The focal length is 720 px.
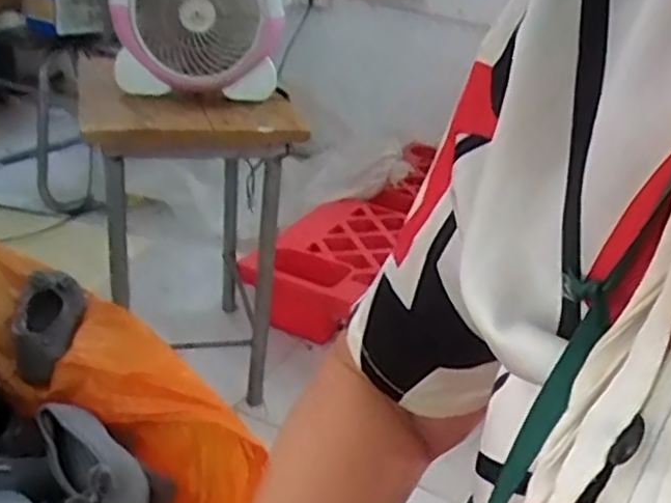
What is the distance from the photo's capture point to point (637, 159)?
227mm

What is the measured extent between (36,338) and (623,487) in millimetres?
1055

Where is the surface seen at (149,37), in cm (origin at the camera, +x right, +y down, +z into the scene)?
(-26.8, -30.9, 104.6)

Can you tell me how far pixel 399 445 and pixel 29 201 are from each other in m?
1.986

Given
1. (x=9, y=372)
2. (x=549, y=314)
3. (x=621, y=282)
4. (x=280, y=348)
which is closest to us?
(x=621, y=282)

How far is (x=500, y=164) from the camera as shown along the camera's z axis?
0.260 m

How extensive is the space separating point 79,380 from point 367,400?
2.513ft

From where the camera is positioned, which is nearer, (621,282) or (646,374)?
(646,374)

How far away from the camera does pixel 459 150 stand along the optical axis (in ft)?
0.979

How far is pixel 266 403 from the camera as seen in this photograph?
4.259 ft

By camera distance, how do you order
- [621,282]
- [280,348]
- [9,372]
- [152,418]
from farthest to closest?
[280,348] → [9,372] → [152,418] → [621,282]

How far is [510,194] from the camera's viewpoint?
263 millimetres

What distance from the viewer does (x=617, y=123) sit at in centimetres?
23.6

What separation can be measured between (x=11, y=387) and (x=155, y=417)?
276mm

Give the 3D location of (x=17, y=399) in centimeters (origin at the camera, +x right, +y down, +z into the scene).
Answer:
(-49.0, 22.9, 111.8)

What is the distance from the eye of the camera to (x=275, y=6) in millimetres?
1024

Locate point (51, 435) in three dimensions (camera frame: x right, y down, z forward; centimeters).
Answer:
(-38.1, 24.6, 97.3)

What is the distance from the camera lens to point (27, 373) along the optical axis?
1117 mm

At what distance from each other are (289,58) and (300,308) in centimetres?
74.9

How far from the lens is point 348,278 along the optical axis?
56.07 inches

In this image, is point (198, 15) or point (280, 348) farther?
point (280, 348)

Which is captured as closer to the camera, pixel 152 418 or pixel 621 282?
pixel 621 282

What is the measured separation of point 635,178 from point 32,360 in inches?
42.07
